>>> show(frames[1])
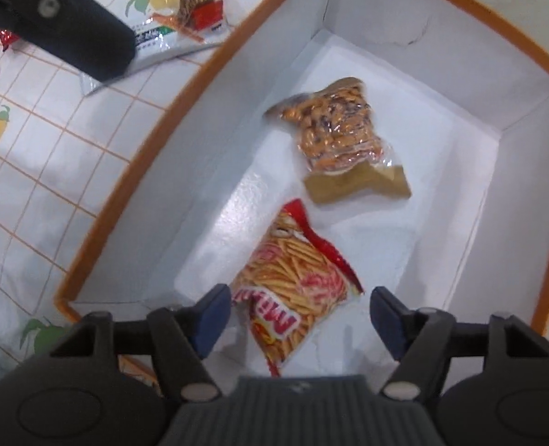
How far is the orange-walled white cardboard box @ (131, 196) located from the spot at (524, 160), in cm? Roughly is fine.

approx. 28 cm

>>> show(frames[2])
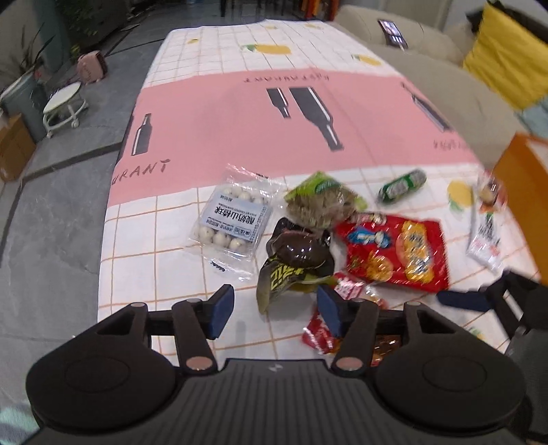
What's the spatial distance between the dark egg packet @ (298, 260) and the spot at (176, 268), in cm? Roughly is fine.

approx. 11 cm

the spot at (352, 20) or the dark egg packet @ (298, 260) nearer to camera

the dark egg packet @ (298, 260)

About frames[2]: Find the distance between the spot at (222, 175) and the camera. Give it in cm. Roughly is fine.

approx. 28 cm

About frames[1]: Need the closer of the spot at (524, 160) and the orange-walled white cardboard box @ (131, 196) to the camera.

the orange-walled white cardboard box @ (131, 196)

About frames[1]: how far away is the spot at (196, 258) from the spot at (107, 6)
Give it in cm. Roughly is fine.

approx. 27 cm

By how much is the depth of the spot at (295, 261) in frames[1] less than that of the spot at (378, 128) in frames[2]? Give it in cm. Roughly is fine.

14 cm

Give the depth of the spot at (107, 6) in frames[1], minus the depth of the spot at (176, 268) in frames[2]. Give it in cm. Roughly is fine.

5 cm

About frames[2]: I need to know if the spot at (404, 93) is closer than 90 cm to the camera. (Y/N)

Y

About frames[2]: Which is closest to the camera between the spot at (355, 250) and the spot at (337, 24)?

the spot at (355, 250)

